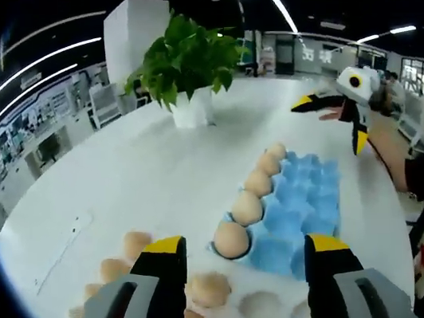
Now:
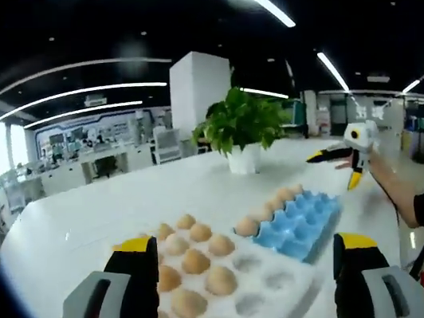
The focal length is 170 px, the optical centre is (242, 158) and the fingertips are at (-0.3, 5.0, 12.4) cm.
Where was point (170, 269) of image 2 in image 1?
out of view
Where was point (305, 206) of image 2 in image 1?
[298, 180]
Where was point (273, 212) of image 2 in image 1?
[260, 198]
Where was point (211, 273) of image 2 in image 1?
out of view
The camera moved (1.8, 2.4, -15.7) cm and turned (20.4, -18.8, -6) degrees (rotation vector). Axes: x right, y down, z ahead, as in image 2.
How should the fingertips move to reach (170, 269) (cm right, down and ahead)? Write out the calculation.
In image 1: out of view, so can't triangulate
Depth: about 17.0 cm
Right of the camera: about -9.4 cm
Down from the camera: about 14.4 cm
From the fingertips = (right, down, depth) - fingertips = (-9.4, 14.4, 17.0) - (-0.3, 5.0, 12.4) = (-9.1, 9.4, 4.6) cm
Is that point where the fingertips would close? no
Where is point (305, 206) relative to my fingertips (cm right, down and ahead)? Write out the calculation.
In image 1: (298, 180)
Lens distortion: small
With the camera's turn undone = (298, 180) rotated by (-20.4, 18.8, 6) degrees = (378, 272)
Shift in x = 378 - 305 = 73 px
Pixels from centre = 378 - 242 = 136 px
Depth = (focal length * move right - pixels from centre * move ahead) / shift = (170 * 1.8 - 136 * (-15.7)) / 73 = (306 - (-2135.2)) / 73 = 2441.2 / 73 = 33.4 cm
Right of the camera: about 13.5 cm
Down from the camera: about 10.1 cm
From the fingertips = (right, down, depth) - fingertips = (13.5, 10.1, 33.4) - (-0.3, 5.0, 12.4) = (13.8, 5.1, 21.0) cm
Is that point where the fingertips would close? no
